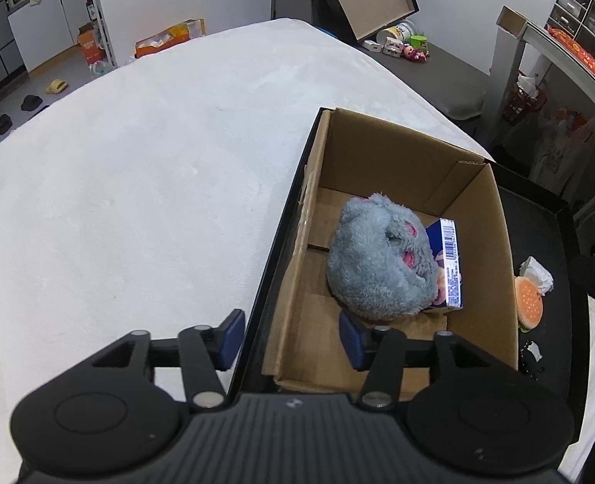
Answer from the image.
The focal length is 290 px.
What is the true 3D distance from the point at (317, 348) to the point at (206, 319)? Give it in inches.
Answer: It's about 3.6 in.
Work out which of the point at (499, 204) and the point at (251, 92) is closer to the camera.
Answer: The point at (499, 204) is nearer.
What distance separates the point at (283, 215) from the camera? Give it in inches.
Answer: The camera is 10.1 in from the point at (283, 215).
Which object has the greater depth, the point at (206, 319) or the point at (520, 125)?
Answer: It's the point at (520, 125).
Quick one: depth of the point at (319, 295)? Give it in inches.
Answer: 9.0 in, roughly.
